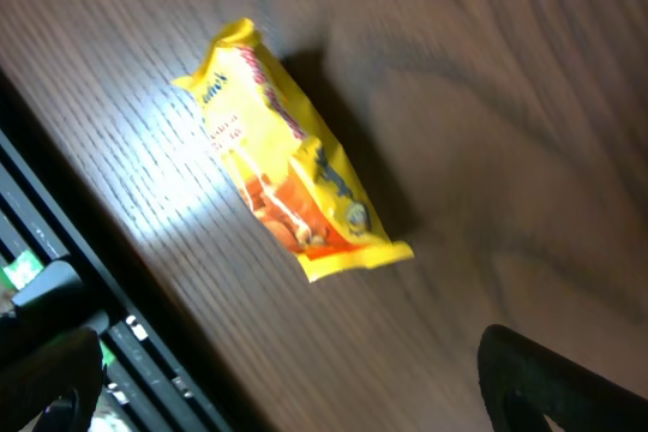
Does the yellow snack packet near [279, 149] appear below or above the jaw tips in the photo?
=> above
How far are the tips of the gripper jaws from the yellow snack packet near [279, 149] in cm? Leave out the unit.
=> 8.1
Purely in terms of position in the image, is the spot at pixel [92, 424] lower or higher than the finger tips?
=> lower
